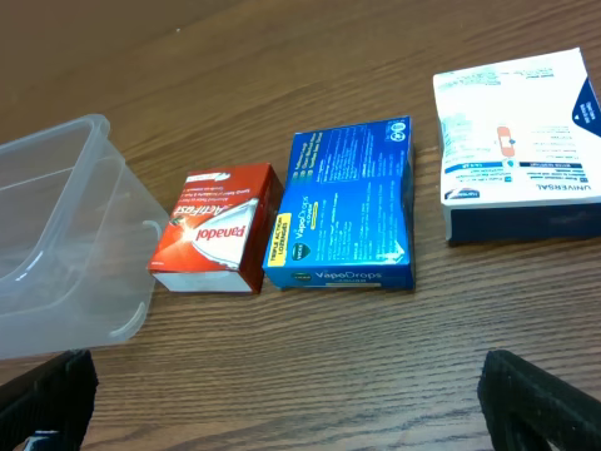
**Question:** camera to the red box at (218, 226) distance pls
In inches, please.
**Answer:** 10.3

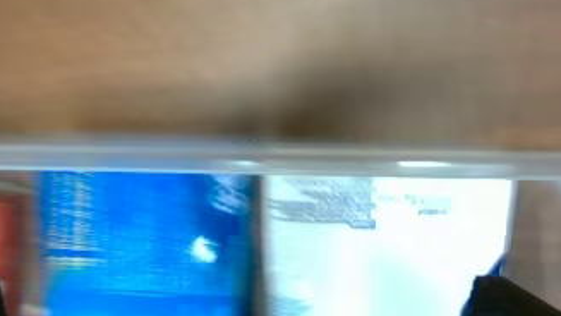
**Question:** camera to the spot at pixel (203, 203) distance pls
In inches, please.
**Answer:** 8.1

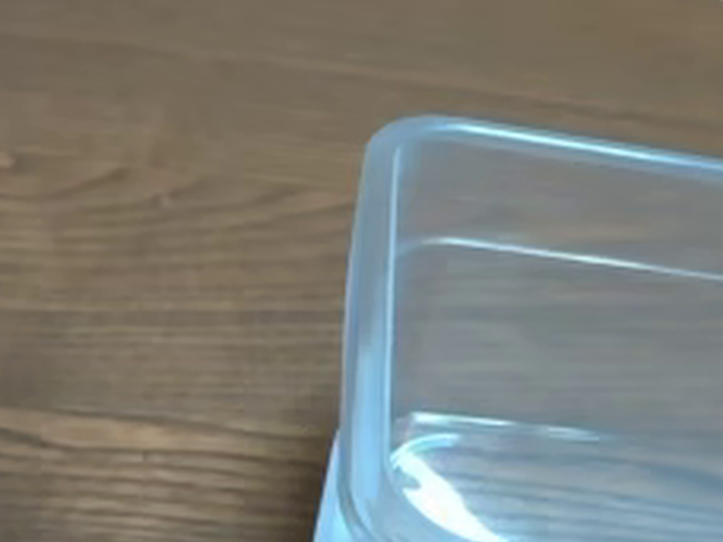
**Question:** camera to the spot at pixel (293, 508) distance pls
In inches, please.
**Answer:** 11.0

